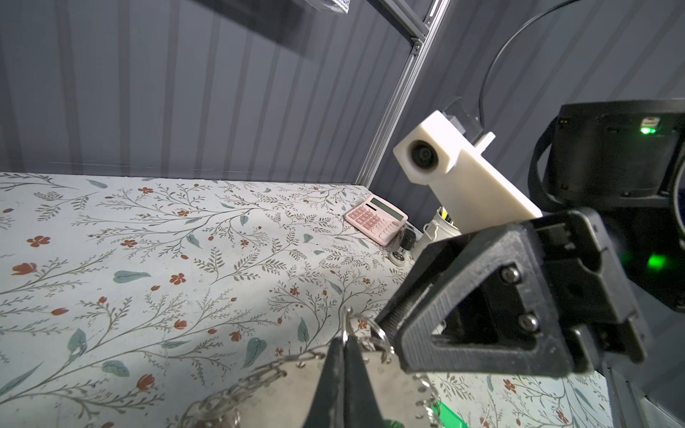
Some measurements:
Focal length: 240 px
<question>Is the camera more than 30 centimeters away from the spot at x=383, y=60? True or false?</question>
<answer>true</answer>
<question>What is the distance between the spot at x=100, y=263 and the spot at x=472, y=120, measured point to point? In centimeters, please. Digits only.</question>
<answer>38.6</answer>
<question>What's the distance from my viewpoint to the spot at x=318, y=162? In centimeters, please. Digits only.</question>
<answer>71.2</answer>
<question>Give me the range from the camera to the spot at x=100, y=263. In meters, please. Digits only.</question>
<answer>0.268</answer>
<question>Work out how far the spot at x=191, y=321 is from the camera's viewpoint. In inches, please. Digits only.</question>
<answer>10.1</answer>
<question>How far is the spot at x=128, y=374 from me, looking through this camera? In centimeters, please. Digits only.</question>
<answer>20.2</answer>
